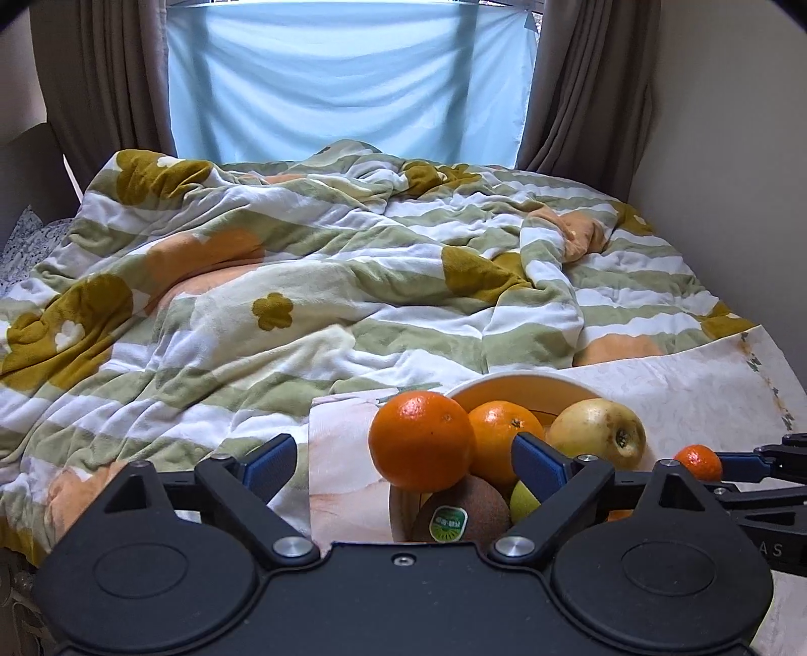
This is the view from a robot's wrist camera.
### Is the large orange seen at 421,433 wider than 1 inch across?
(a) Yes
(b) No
a

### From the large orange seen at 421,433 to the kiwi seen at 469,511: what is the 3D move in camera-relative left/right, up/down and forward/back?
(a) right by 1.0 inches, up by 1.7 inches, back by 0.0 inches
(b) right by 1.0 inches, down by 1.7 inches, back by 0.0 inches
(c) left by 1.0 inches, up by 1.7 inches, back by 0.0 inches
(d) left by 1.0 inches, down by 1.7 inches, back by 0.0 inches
b

